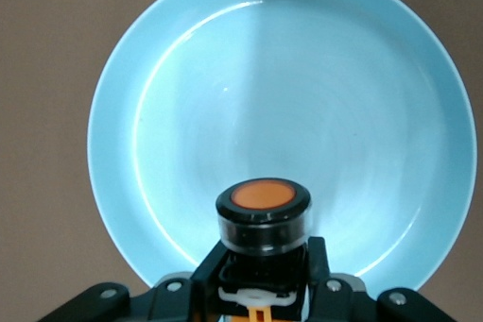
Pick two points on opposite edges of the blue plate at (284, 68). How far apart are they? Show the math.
Actual size ≈ 18.2 cm
Edge pixels: (90, 115), (475, 135)
Size in pixels = sqrt((475 - 90)^2 + (135 - 115)^2) = 386 px
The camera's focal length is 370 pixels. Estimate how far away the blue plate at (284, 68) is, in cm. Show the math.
Distance from the camera = focal length * actual size / size in pixels = 370 * 18.2 / 386 = 17.4 cm
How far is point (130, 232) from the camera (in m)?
0.190
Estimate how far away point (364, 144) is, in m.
0.183
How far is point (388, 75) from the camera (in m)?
0.174
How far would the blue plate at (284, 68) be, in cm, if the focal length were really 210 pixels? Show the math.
Distance from the camera = focal length * actual size / size in pixels = 210 * 18.2 / 386 = 9.9 cm
